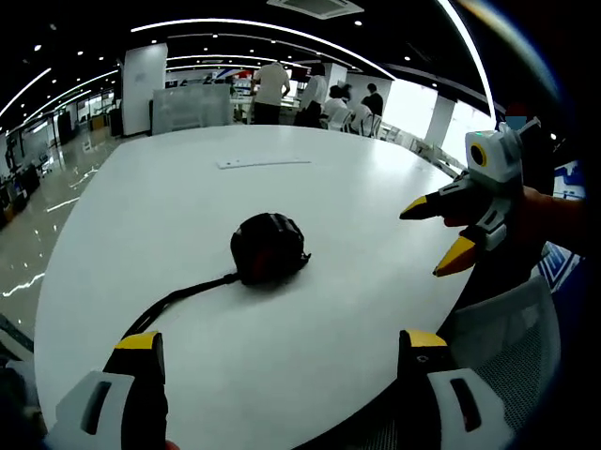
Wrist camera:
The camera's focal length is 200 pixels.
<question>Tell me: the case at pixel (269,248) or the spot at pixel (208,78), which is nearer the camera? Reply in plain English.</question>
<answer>That's the case at pixel (269,248).</answer>
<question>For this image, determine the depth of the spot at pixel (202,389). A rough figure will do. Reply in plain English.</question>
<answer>About 140 mm.</answer>
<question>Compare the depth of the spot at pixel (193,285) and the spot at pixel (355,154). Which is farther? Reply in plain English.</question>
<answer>The spot at pixel (355,154).</answer>
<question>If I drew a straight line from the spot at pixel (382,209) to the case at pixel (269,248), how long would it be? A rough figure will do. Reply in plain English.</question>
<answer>roughly 358 mm</answer>
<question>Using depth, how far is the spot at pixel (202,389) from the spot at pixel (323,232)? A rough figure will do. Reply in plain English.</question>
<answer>It comes to 301 mm.</answer>
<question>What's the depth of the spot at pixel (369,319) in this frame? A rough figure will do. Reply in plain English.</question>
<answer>It's about 232 mm away.</answer>
